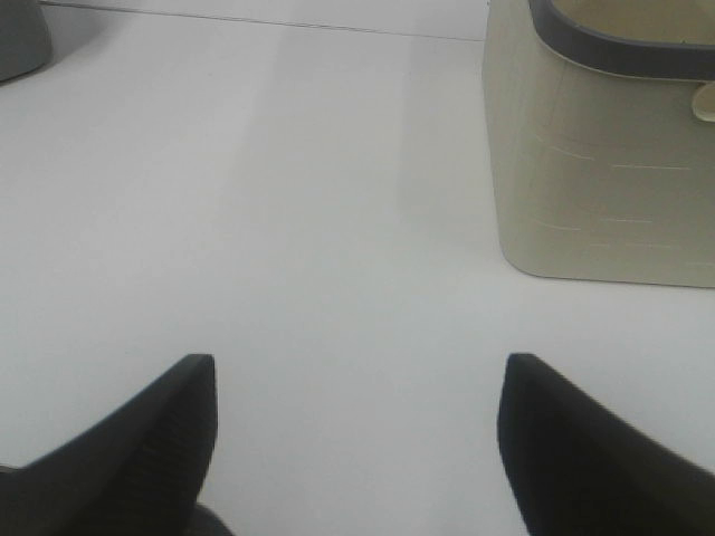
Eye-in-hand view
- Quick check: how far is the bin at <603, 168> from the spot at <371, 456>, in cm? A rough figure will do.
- 23 centimeters
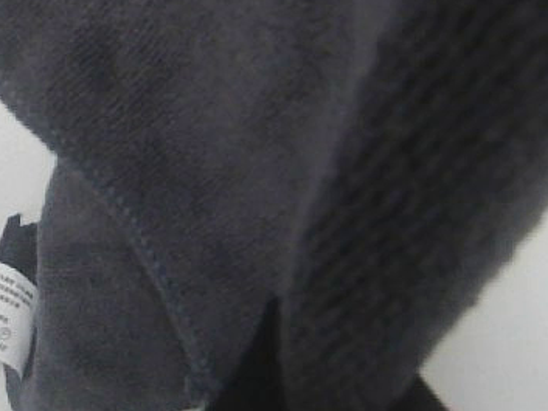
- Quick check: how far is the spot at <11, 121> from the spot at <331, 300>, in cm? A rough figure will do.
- 23 centimeters
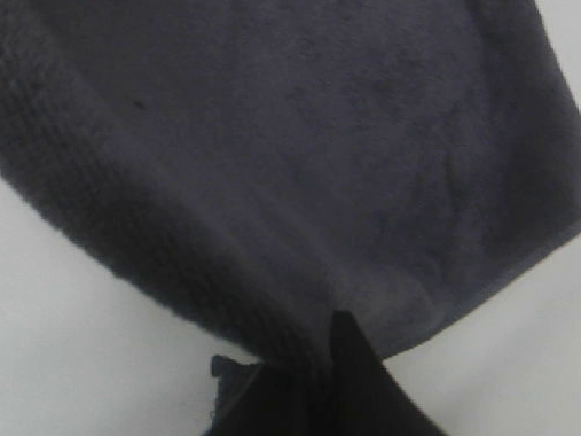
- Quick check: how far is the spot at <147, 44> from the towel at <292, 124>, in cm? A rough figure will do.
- 6 centimeters
